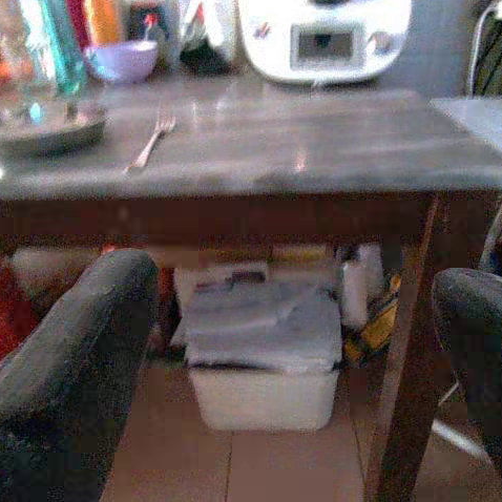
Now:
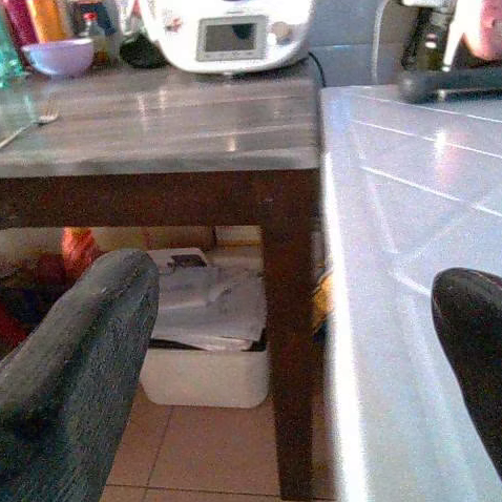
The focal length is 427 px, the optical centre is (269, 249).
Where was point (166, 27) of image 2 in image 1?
[255, 34]
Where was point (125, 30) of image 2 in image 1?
[185, 35]
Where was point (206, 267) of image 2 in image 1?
[266, 282]
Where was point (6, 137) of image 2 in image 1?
[139, 148]
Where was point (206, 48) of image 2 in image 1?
[299, 56]
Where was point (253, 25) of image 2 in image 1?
[349, 33]
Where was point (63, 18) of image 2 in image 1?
[118, 20]
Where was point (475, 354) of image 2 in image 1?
on the gripper
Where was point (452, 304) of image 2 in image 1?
on the gripper
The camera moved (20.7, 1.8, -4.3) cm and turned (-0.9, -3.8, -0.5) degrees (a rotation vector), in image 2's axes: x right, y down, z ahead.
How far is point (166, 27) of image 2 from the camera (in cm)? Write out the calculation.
Same point in image 1: (255, 34)
Lens distortion: small
Without the rotation = (255, 34) rotated by (0.9, 3.8, 0.5) degrees = (285, 25)
Parallax in x = 285 - 166 = 119 px
Pixels from centre = 285 - 269 = 16 px
Depth = (focal length * move right - pixels from centre * move ahead) / parallax = (427 * 20.7 - 16 * (-4.3)) / 119 = (8838.9 - (-68.8)) / 119 = 8907.7 / 119 = 74.9 cm
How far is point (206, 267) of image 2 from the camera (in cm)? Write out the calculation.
Same point in image 1: (266, 282)
Lens distortion: small
Without the rotation = (266, 282) rotated by (0.9, 3.8, 0.5) degrees = (294, 275)
Parallax in x = 294 - 206 = 88 px
Pixels from centre = 294 - 269 = 25 px
Depth = (focal length * move right - pixels from centre * move ahead) / parallax = (427 * 20.7 - 25 * (-4.3)) / 88 = (8838.9 - (-107.5)) / 88 = 8946.4 / 88 = 101.7 cm
